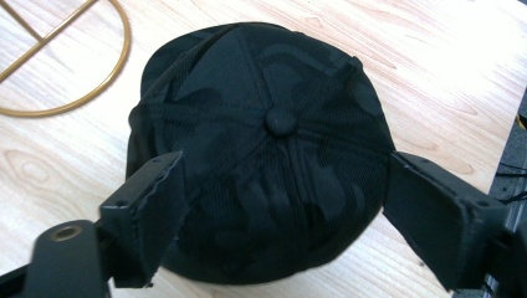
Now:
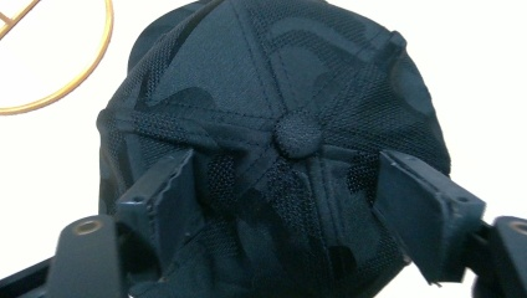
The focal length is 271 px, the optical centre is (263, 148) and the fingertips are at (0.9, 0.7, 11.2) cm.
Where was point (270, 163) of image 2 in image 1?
[261, 139]
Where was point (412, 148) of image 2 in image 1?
[363, 137]
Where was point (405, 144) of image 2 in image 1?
[358, 134]
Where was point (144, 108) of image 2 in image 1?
[171, 102]
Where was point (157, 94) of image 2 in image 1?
[180, 93]
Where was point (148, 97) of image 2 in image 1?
[174, 94]
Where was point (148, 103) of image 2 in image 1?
[174, 99]
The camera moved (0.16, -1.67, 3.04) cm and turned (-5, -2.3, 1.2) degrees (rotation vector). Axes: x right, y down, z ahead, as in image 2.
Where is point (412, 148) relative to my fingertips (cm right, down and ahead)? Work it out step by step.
Match in image 1: (363, 137)
Lens distortion: small
Without the rotation = (363, 137) rotated by (5, 2.3, -1.2) degrees = (376, 111)
Shift in y = 111 - 148 = -37 px
Pixels from centre = 111 - 148 = -37 px
Depth = (focal length × move down - pixels from centre × move ahead) / shift = (271 × (-1.67) - (-37) × 3.04) / (-37) = (-452.57 - (-112.48)) / (-37) = -340.09 / (-37) = 9.2 cm
Right of the camera = (x - centre x) × depth / focal length = (412 - 263) × 9.2 / 271 = 5.1 cm
Down from the camera = (y - centre y) × depth / focal length = (148 - 148) × 9.2 / 271 = 0.0 cm
From the fingertips = (right, down, depth) - fingertips = (5.1, 0.0, 9.2) - (0.9, 0.7, 11.2) = (4.2, -0.7, -2.0) cm
Would the fingertips close on that exact spot? maybe
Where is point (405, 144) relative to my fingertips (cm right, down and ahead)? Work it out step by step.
Match in image 1: (358, 134)
Lens distortion: small
Without the rotation = (358, 134) rotated by (5, 2.3, -1.2) degrees = (371, 108)
Shift in y = 108 - 144 = -36 px
Pixels from centre = 108 - 148 = -40 px
Depth = (focal length × move down - pixels from centre × move ahead) / shift = (271 × (-1.67) - (-40) × 3.04) / (-36) = (-452.57 - (-121.6)) / (-36) = -330.97 / (-36) = 9.2 cm
Right of the camera = (x - centre x) × depth / focal length = (405 - 263) × 9.2 / 271 = 4.8 cm
Down from the camera = (y - centre y) × depth / focal length = (144 - 148) × 9.2 / 271 = -0.1 cm
From the fingertips = (right, down, depth) - fingertips = (4.8, -0.1, 9.2) - (0.9, 0.7, 11.2) = (3.9, -0.8, -2.0) cm
Would the fingertips close on that exact spot? maybe
